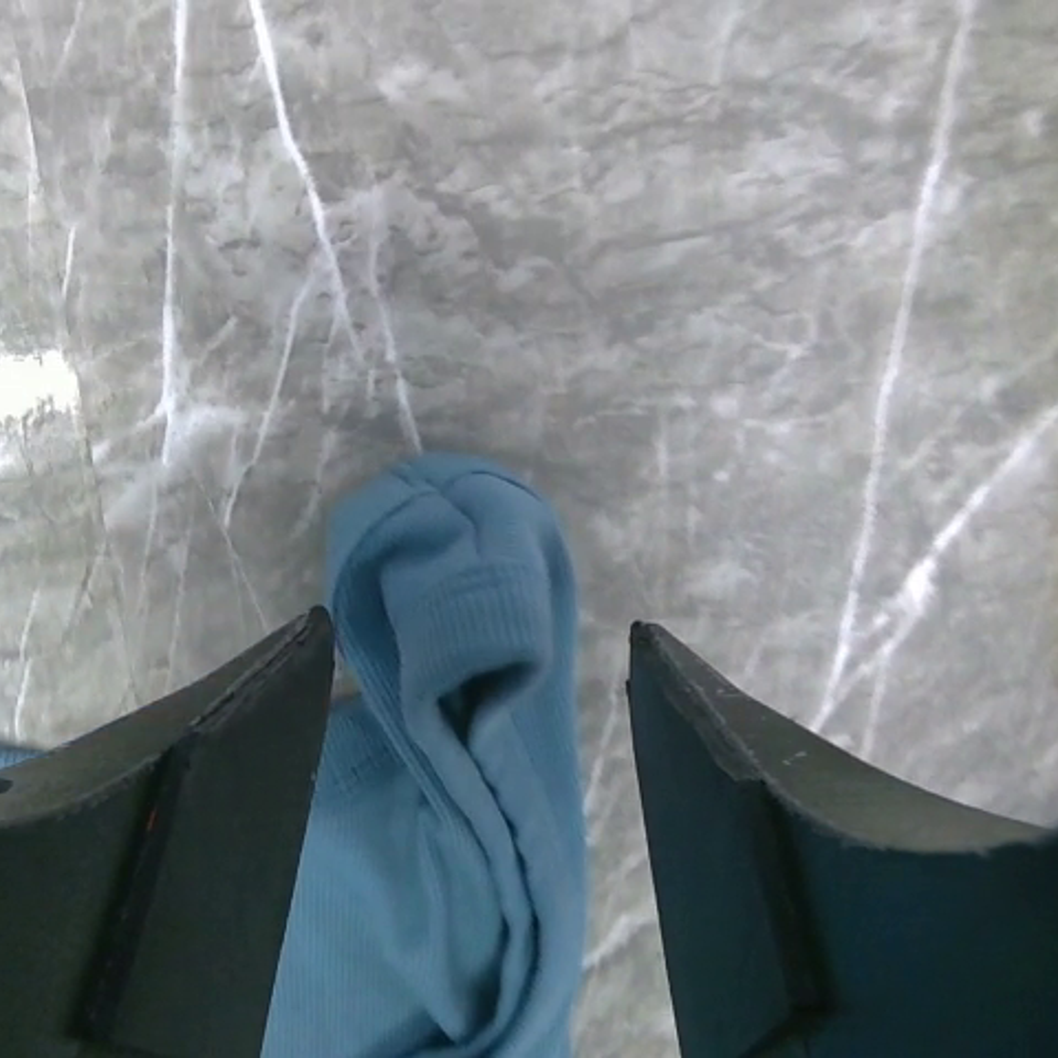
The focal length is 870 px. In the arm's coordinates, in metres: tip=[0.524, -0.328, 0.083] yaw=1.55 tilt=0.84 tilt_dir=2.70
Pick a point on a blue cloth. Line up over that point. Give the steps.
Blue cloth: pixel (435, 935)
Going straight down, the gripper lands at: (453, 621)
Error right in the picture ≈ 0.009 m, after correcting for the viewing angle (in raw pixels, the point is left of the landing spot)
Error up in the picture ≈ -0.088 m
Picture right, in the arm's axes = (cos(yaw), sin(yaw)) = (cos(1.55), sin(1.55)) = (0.021, 1.000)
Picture up, in the arm's axes = (-sin(yaw), cos(yaw)) = (-1.000, 0.021)
Move = error right × picture right + error up × picture up = 0.009 × (0.021, 1.000) + (-0.088) × (-1.000, 0.021) = (0.088, 0.007) m
Target = tip + move = (0.524, -0.328) + (0.088, 0.007) = (0.612, -0.321) m
Length of the move = √(0.088² + 0.007²) = 0.088 m
Lined up before moving (within 0.02 m)? 0.088 ≥ 0.02, so no
